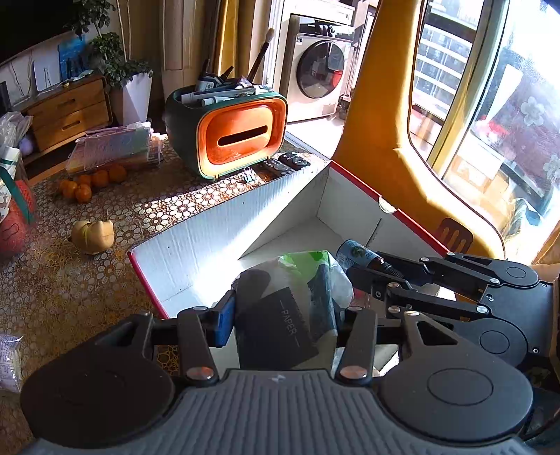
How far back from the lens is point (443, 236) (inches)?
~13 inches
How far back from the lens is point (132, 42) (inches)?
~44 inches
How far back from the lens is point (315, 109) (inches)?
~75 inches
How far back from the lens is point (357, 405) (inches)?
~2 inches
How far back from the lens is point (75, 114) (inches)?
~42 inches
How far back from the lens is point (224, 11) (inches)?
~40 inches
